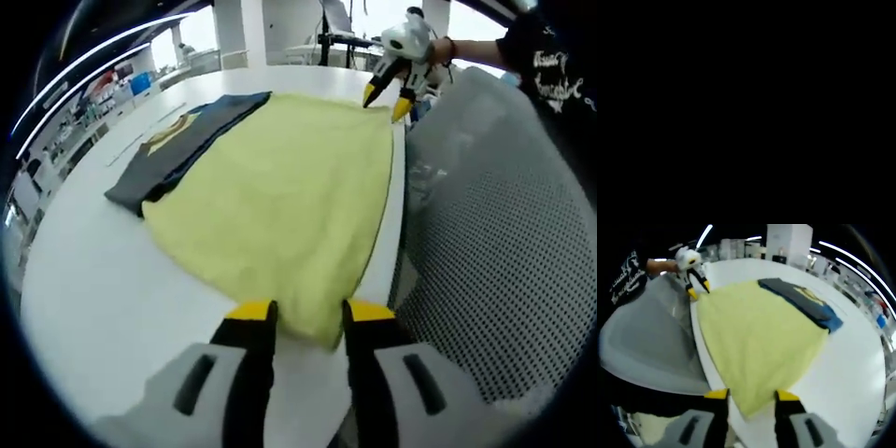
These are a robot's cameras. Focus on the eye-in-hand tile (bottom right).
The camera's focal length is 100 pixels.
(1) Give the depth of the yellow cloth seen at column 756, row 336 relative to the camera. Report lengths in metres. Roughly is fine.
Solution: 0.17 metres
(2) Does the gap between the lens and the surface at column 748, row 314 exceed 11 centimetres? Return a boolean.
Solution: true
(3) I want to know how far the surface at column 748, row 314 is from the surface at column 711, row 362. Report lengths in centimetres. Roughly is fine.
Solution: 13 centimetres
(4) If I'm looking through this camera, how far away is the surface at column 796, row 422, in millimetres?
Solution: 47 millimetres
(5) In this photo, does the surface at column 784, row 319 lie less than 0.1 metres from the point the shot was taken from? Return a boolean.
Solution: false
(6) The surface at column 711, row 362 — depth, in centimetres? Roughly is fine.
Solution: 14 centimetres
